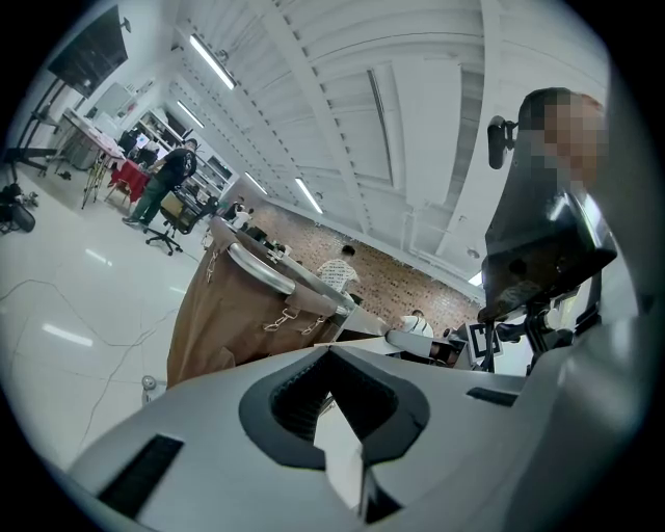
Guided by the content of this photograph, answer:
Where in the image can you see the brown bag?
(234, 313)

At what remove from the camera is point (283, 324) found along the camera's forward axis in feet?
0.852
